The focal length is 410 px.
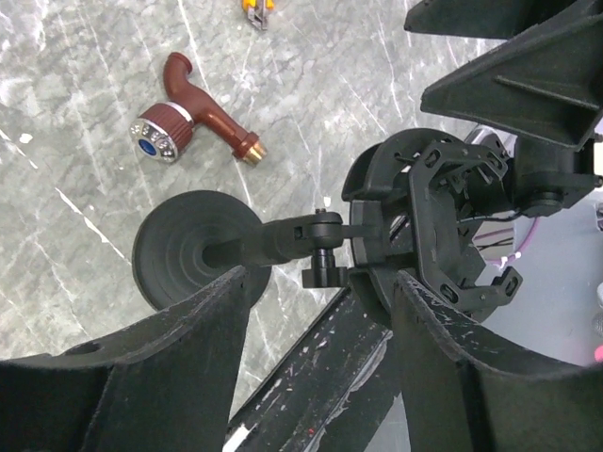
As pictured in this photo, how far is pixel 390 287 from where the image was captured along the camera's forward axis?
0.596ft

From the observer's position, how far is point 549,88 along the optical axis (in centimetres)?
17.8

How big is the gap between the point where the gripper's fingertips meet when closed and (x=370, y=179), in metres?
0.060

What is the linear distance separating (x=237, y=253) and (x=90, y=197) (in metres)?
0.121

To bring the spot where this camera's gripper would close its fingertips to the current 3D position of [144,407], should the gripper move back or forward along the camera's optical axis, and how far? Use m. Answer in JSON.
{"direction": "back", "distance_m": 0.082}

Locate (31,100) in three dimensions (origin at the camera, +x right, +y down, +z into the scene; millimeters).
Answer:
(-188, -88, 299)

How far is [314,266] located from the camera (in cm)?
18.1

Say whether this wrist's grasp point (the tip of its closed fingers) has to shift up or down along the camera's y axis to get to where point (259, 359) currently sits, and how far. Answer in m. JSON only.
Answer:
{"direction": "down", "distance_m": 0.096}

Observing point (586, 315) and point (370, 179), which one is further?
point (586, 315)

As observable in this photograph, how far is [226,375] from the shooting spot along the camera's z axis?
4.54 inches

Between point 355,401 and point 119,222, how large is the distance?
10.32 inches

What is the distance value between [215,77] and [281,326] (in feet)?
0.748

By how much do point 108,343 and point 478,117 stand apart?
0.187 m

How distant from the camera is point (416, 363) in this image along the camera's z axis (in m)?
0.093

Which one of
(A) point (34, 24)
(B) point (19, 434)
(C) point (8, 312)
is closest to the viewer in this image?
(B) point (19, 434)

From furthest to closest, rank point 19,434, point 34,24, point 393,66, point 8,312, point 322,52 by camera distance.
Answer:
point 393,66 > point 322,52 > point 34,24 > point 8,312 > point 19,434

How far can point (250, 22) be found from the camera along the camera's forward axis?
391 mm

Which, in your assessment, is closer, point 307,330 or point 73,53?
point 73,53

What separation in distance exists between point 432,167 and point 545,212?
0.972 ft

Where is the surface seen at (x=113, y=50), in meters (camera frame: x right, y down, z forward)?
(-0.146, -0.137, 0.329)

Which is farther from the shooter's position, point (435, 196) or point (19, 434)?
point (435, 196)

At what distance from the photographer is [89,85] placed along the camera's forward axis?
12.51 inches

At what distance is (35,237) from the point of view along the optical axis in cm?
28.9

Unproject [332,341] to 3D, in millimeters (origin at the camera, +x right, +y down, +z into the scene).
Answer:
(30, 110, 386)

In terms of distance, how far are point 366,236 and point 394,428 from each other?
300 millimetres

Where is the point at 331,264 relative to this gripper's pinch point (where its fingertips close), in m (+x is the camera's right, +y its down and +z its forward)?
(0.006, -0.001, 0.032)

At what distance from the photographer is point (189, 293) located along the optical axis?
12.55 inches
